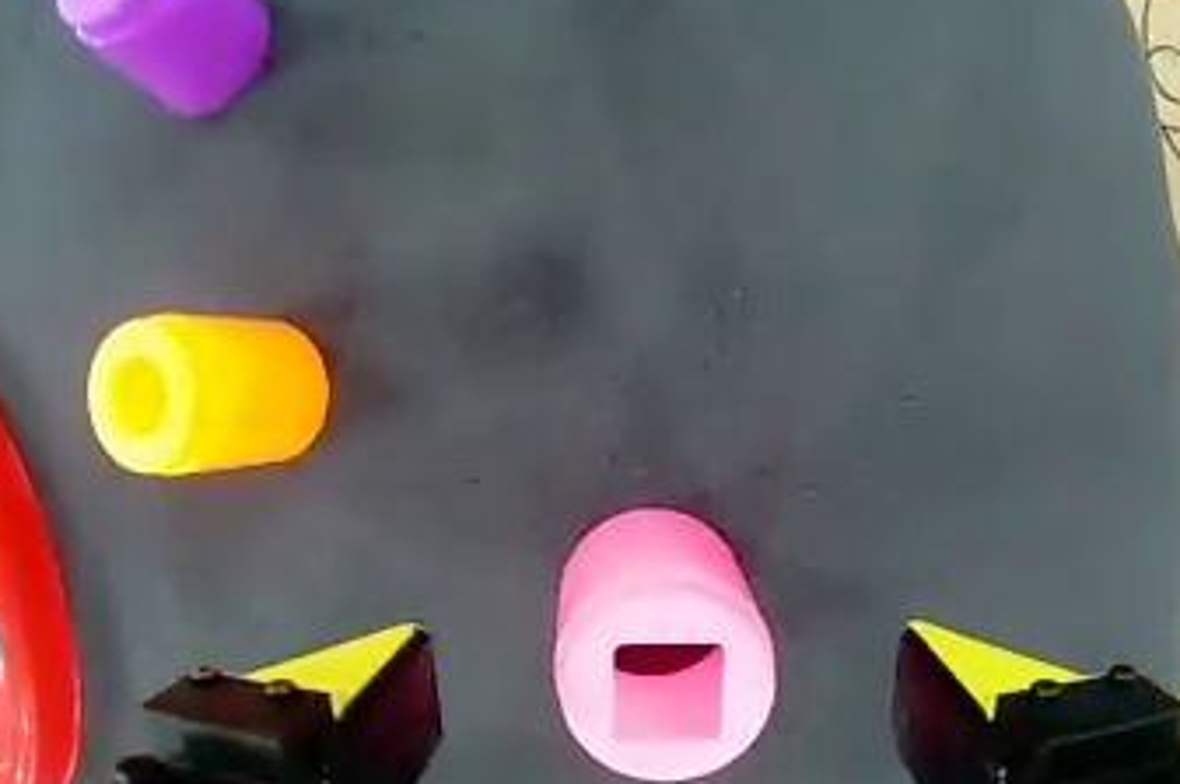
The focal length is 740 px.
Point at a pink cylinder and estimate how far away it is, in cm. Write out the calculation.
Pixel: (653, 603)
Edges: (554, 645), (772, 645)
Span in pixels = 772 - 554 = 218 px
Real span ≈ 3.2 cm
Distance = focal length · real span / span in pixels = 740 · 3.2 / 218 = 10.9 cm
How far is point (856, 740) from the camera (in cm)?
16.3
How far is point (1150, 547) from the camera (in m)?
0.169
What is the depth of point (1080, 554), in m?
0.168
